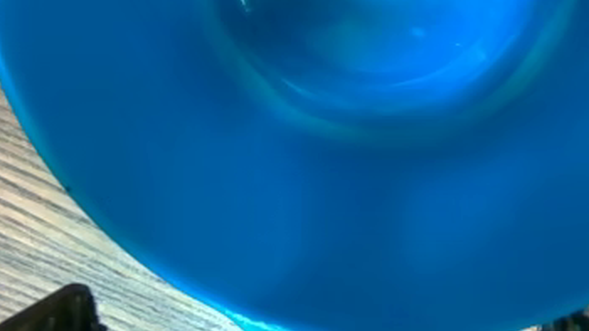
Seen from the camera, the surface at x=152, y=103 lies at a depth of 82 millimeters.
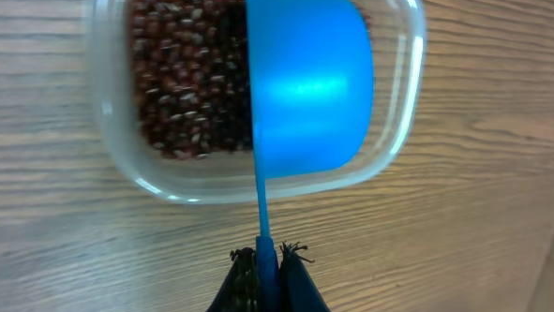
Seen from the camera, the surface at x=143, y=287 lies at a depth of 225 millimeters.
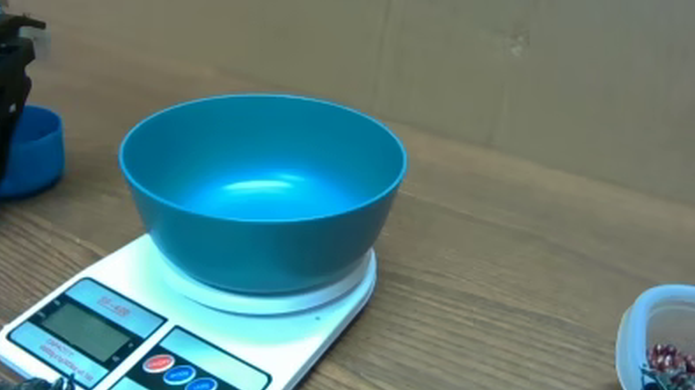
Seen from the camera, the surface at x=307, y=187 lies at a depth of 417 millimeters.
